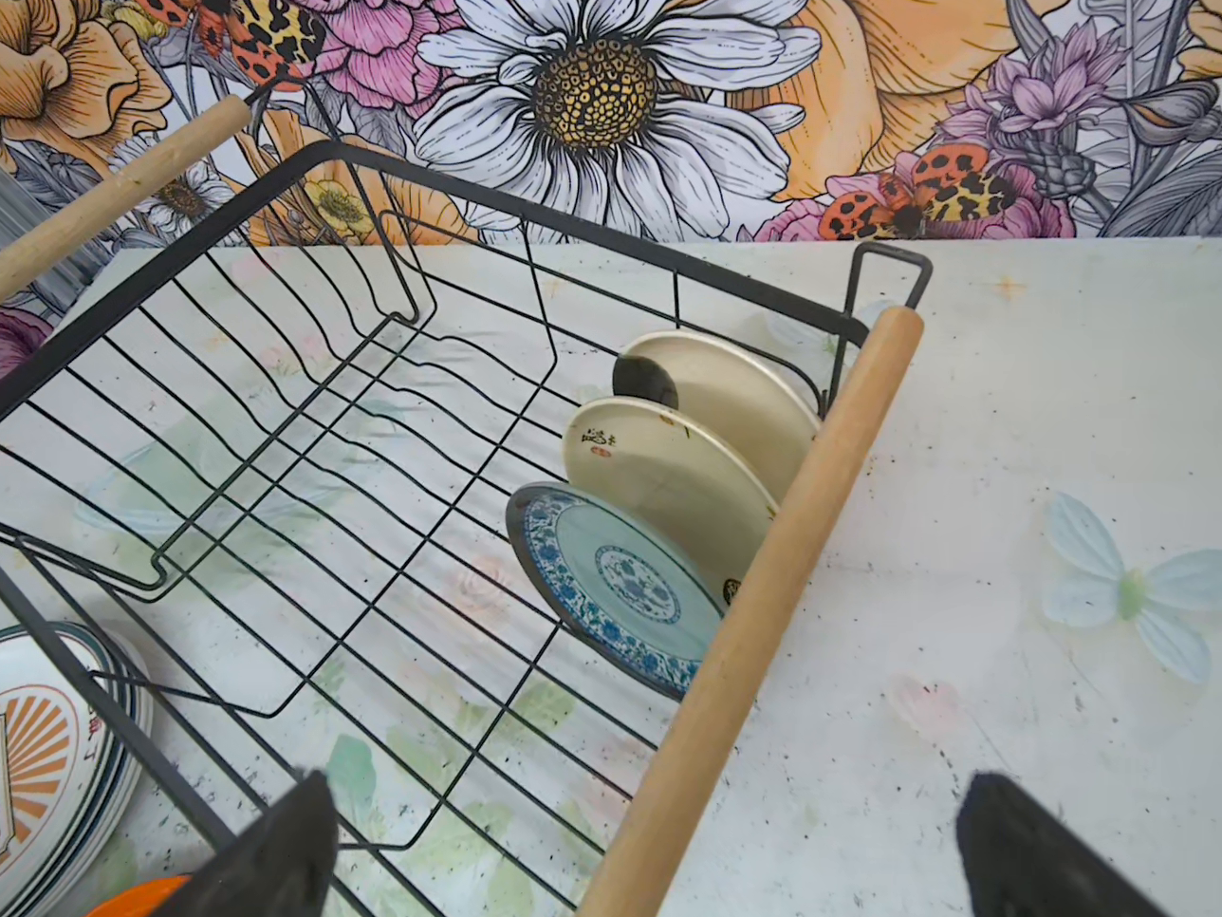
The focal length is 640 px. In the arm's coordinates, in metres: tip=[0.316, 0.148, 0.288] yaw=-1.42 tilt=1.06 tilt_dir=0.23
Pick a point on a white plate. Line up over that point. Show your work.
White plate: pixel (644, 458)
Going straight down, the gripper lands at: (692, 852)
Error right in the picture: about -0.025 m
Error up in the picture: about 0.171 m
Picture right, in the arm's axes = (cos(yaw), sin(yaw)) = (cos(-1.42), sin(-1.42)) = (0.150, -0.989)
Picture up, in the arm's axes = (-sin(yaw), cos(yaw)) = (0.989, 0.150)
Move = error right * picture right + error up * picture up = -0.025 * (0.150, -0.989) + 0.171 * (0.989, 0.150) = (0.165, 0.050) m
Goal = tip + move = (0.316, 0.148) + (0.165, 0.050) = (0.481, 0.198) m
Distance to move = sqrt(0.165^2 + 0.050^2) = 0.172 m
Lined up before moving (within 0.02 m)? 0.172 >= 0.02, so no
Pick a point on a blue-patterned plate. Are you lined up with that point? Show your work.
Blue-patterned plate: pixel (606, 569)
Going straight down, the gripper lands at: (692, 852)
Error right in the picture: about -0.051 m
Error up in the picture: about 0.131 m
Picture right, in the arm's axes = (cos(yaw), sin(yaw)) = (cos(-1.42), sin(-1.42)) = (0.150, -0.989)
Picture up, in the arm's axes = (-sin(yaw), cos(yaw)) = (0.989, 0.150)
Move = error right * picture right + error up * picture up = -0.051 * (0.150, -0.989) + 0.131 * (0.989, 0.150) = (0.122, 0.070) m
Goal = tip + move = (0.316, 0.148) + (0.122, 0.070) = (0.438, 0.218) m
Distance to move = sqrt(0.122^2 + 0.070^2) = 0.141 m
Lined up (within 0.02 m)? 0.141 >= 0.02, so no
